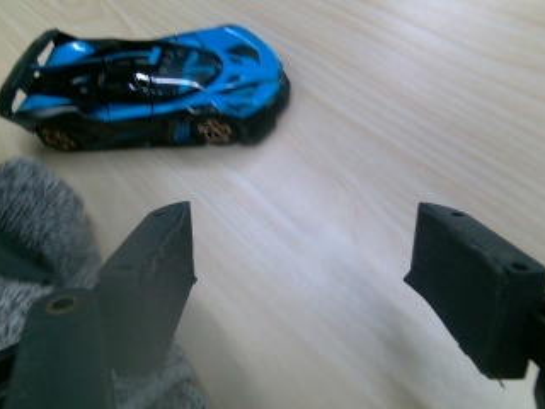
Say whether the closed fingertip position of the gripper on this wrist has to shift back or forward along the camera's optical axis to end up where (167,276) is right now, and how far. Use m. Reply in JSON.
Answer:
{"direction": "back", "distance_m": 0.031}

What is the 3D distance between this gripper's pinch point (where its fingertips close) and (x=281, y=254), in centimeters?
4.6

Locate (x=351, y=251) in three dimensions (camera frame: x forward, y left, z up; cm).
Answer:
(15.1, -3.2, -1.9)

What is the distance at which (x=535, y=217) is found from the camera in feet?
0.47

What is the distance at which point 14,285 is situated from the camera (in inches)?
5.06

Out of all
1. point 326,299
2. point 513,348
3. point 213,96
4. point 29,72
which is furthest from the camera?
point 29,72

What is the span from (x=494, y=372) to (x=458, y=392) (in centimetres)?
5.6

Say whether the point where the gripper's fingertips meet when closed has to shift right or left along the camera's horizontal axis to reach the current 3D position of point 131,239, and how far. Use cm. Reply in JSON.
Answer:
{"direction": "left", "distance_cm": 3.9}

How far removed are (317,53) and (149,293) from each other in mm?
186

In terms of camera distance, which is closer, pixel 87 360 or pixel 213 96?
pixel 87 360

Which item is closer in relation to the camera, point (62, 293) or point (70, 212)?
point (62, 293)

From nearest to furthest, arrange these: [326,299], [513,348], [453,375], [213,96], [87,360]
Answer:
[87,360] → [513,348] → [453,375] → [326,299] → [213,96]

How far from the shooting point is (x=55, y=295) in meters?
0.07

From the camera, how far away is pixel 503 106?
174 millimetres

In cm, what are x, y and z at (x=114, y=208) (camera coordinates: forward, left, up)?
(18.3, 7.8, -0.2)

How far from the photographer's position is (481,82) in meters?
0.18

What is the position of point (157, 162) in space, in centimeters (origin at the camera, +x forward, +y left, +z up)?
(19.4, 6.0, 2.2)

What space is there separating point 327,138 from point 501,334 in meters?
0.13

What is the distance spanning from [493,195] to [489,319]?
0.319 ft

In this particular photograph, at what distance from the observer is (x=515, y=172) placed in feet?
0.51

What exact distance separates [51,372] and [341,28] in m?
0.23

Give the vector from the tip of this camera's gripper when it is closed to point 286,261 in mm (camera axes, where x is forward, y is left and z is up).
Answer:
(41, 2, -17)

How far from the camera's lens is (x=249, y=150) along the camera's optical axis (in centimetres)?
18.7

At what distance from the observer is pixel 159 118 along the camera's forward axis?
17.8 centimetres

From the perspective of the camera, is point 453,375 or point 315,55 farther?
point 315,55

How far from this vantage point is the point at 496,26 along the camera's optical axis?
0.661ft

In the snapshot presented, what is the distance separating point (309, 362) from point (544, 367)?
8.0cm
